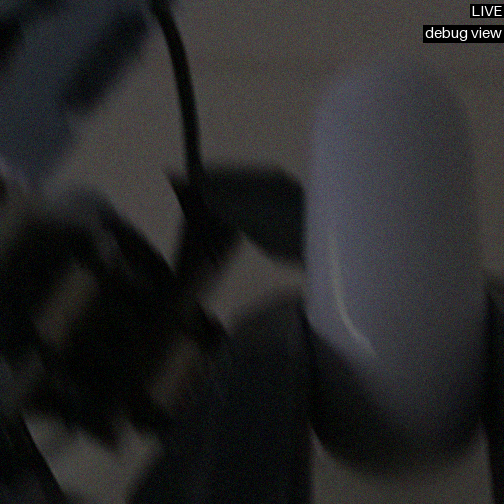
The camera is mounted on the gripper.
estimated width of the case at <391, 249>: 2.0 cm
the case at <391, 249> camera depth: 8.7 cm
